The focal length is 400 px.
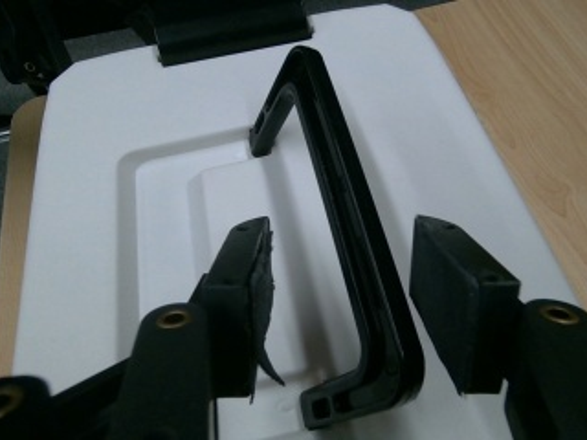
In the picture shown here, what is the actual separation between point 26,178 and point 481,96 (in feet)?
1.300

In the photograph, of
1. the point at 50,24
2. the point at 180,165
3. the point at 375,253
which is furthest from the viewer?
the point at 50,24

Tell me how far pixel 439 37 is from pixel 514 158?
0.150 m

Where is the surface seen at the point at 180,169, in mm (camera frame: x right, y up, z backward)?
(-57, 26, -204)

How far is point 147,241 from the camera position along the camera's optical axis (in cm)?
18.9

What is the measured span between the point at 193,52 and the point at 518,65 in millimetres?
296

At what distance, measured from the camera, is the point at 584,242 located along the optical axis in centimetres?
27.4

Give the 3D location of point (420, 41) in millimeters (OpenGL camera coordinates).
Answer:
(72, 101, -222)

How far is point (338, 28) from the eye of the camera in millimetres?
232

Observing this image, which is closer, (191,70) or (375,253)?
(375,253)

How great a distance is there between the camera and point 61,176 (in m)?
0.200

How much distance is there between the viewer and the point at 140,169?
20.7cm

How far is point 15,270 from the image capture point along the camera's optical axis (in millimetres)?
303

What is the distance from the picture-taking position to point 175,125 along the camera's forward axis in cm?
21.0

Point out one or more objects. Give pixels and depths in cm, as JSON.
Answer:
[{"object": "slim black handle", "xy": [353, 248], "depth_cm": 11.5}]

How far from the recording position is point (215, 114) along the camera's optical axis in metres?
0.210

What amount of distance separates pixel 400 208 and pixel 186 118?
12.0 centimetres

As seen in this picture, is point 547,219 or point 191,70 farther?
point 547,219
